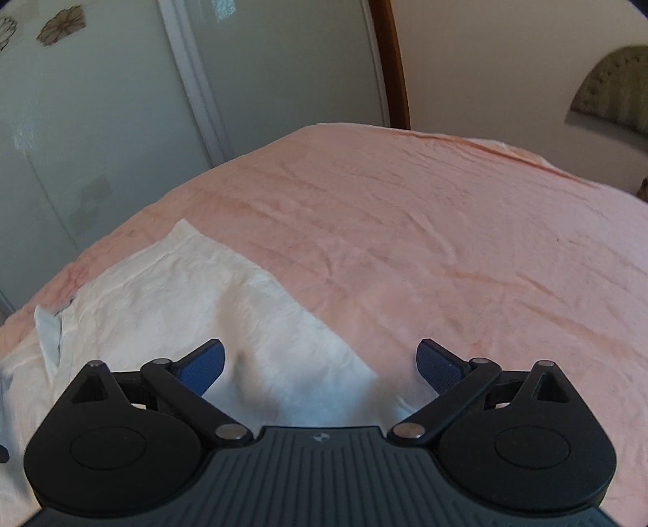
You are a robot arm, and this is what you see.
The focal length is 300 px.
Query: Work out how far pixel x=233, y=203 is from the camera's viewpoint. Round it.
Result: About 35 centimeters
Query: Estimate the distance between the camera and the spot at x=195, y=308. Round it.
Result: About 22 centimeters
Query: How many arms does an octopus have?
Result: An octopus has eight arms.
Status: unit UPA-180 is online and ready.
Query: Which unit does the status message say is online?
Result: The unit that is online is UPA-180.
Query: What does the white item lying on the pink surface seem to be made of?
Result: Thin fabric.
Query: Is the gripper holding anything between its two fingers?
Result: No, nothing.
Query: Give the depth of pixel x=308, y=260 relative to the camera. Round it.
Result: About 25 centimeters
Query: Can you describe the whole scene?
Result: A black gripper with two fingers is at the bottom of the view, facing a bed-like surface covered in wrinkled pink cloth. A crumpled white cloth lies on the left side of it. Behind are pale glossy panels, a strip of brown wood and a plain light wall.
